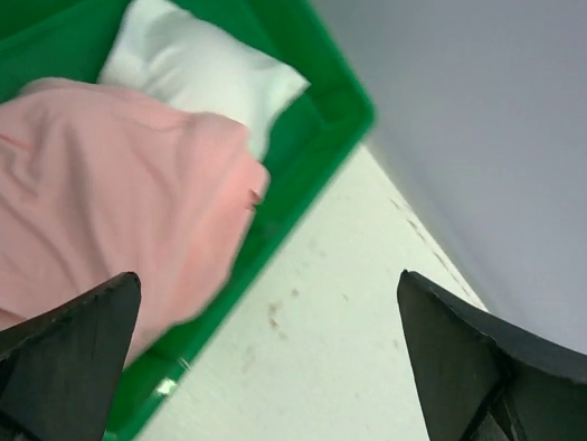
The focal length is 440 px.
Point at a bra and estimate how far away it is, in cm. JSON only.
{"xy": [92, 202], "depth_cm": 24.7}
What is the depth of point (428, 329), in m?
0.12
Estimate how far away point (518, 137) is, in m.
0.47
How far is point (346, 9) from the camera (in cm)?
45.1
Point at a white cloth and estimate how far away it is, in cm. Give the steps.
Location: (204, 59)
Edges: (119, 29), (274, 122)
Span in pixels = √((274 - 119)² + (122 - 29)²) = 181 px
Physical span ≈ 14.8 cm
Distance = focal length × physical span / span in pixels = 440 × 14.8 / 181 = 36.0 cm
